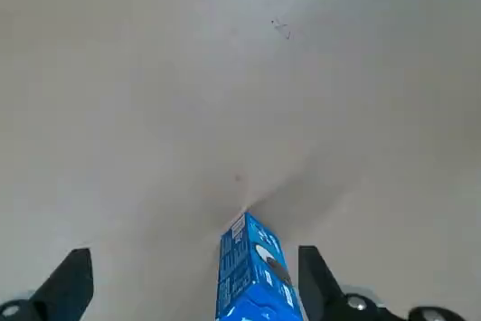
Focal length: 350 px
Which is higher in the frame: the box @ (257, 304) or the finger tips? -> The finger tips
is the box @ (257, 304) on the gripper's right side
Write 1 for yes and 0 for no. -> 1
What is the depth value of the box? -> Approximately 0.304 m
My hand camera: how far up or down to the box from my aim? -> Down 0.116 m
